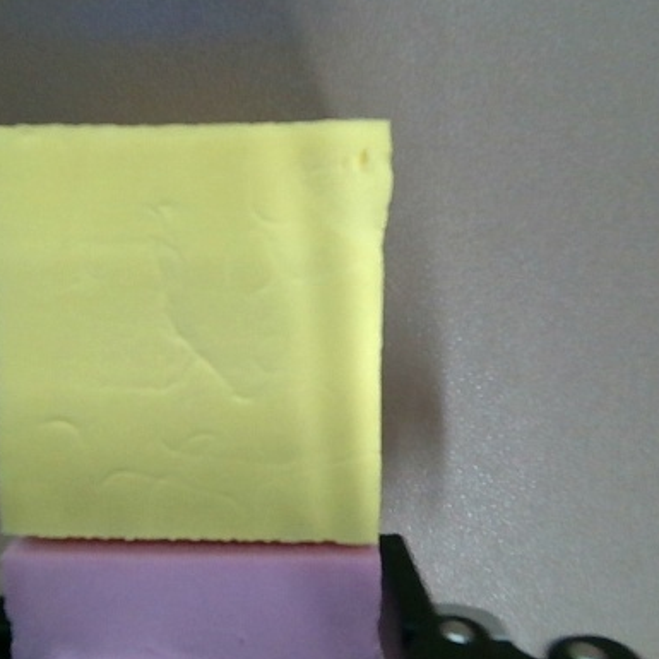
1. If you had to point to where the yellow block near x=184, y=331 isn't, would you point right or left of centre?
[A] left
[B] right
B
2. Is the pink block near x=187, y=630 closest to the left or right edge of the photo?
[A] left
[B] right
A
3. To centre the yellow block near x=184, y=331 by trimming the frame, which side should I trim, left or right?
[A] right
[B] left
A
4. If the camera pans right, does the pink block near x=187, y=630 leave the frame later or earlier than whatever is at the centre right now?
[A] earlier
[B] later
A
